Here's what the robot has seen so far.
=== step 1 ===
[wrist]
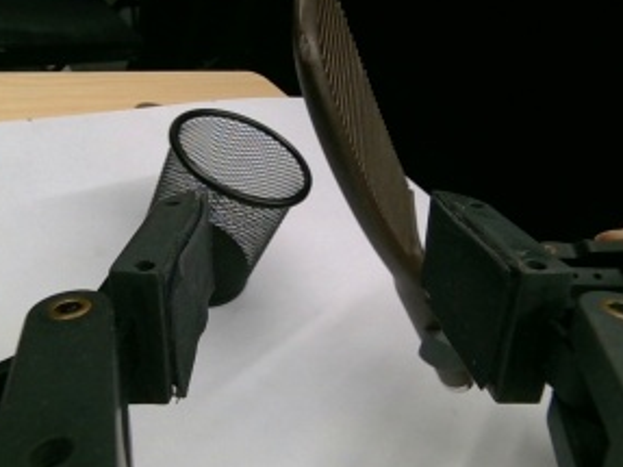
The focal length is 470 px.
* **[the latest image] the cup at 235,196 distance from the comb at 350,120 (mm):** 131
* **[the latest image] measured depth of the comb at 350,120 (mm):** 129
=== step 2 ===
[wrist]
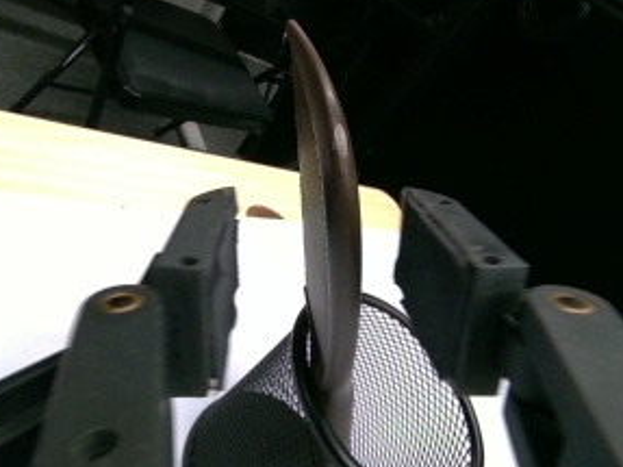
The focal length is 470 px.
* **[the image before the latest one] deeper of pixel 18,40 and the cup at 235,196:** pixel 18,40
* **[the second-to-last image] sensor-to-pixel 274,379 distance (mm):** 297
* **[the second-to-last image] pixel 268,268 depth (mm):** 368
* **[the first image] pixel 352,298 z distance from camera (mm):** 392
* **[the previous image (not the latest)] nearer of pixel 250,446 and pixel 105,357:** pixel 105,357
